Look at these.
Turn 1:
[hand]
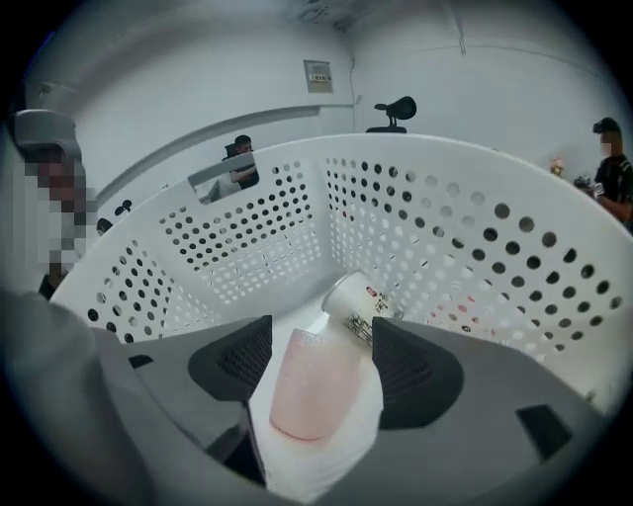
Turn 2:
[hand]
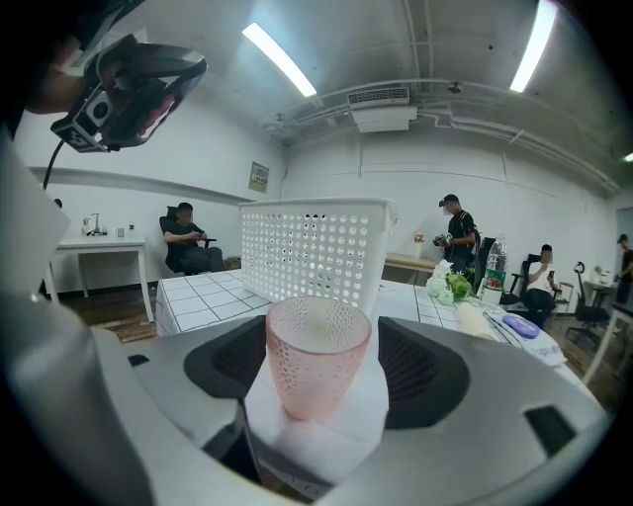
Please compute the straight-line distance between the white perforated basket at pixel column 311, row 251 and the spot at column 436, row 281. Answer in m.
My estimate is 0.42 metres.
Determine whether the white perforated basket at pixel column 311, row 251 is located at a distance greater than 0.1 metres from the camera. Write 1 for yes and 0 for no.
1
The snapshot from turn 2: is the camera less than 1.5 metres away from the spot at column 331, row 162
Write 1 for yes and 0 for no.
0
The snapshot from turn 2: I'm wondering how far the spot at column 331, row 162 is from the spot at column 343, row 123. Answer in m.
About 0.91 metres apart.
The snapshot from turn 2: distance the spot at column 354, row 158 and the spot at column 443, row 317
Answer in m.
The distance is about 3.03 metres.
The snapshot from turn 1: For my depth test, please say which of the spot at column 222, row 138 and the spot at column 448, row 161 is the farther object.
The spot at column 222, row 138 is further.
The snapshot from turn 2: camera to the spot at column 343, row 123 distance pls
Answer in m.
Around 2.53 metres.
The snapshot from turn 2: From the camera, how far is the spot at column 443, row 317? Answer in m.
0.29 metres.
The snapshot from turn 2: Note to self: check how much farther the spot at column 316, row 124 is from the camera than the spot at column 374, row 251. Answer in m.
About 2.54 metres further away.
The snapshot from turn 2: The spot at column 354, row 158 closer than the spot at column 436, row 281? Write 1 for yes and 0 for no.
0
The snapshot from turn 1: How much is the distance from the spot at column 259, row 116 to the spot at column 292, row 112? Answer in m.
I'd say 0.51 metres.
